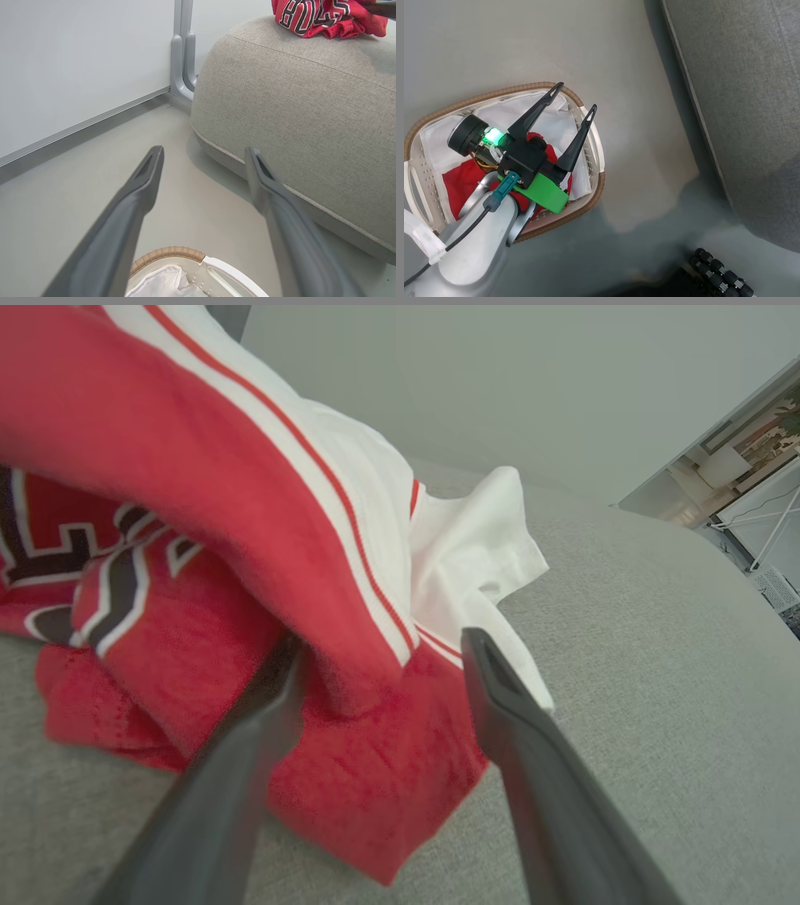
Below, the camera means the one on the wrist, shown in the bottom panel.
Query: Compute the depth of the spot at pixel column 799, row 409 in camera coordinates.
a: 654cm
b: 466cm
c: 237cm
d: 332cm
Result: d
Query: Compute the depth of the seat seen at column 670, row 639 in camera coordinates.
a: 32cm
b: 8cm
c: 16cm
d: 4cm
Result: a
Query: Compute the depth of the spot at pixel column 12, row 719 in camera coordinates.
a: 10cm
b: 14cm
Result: a
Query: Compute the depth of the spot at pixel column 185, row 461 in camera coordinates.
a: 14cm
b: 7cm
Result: b
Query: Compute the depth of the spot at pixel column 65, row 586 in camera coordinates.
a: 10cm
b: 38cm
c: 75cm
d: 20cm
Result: a
